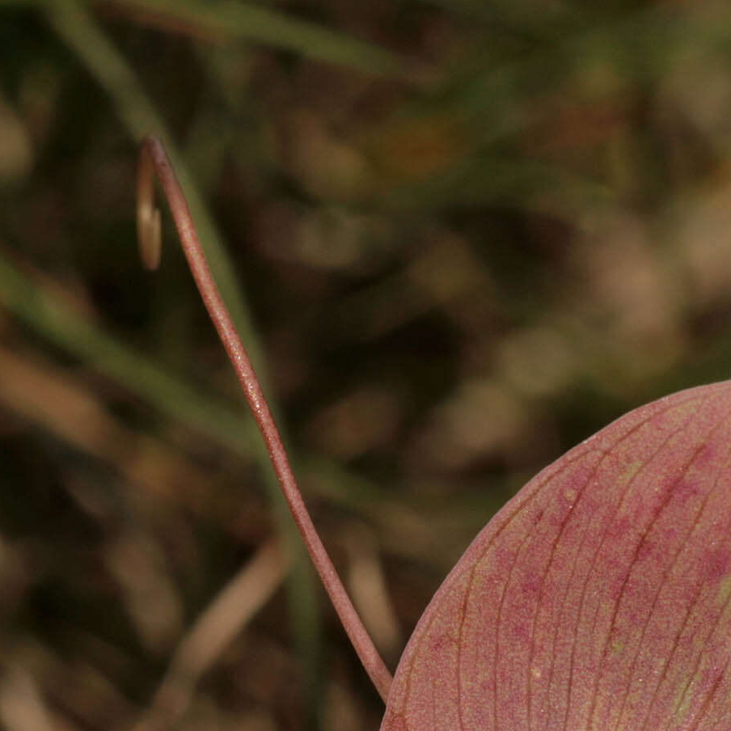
Looking through the camera, the pink leaf at (696, 693) is about 0.061m away.
Going straight from the reddish stem at (258, 400) to the pink leaf at (696, 693) covers 0.015m.
